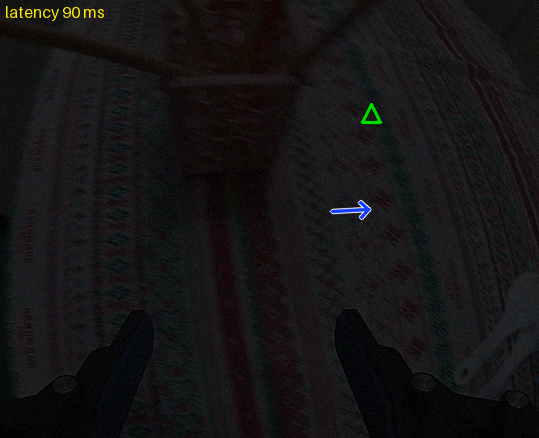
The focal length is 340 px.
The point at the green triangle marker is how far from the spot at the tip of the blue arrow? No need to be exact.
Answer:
0.09 meters.
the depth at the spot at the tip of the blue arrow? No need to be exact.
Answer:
0.25 meters.
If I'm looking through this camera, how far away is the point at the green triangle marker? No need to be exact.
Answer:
0.28 meters.
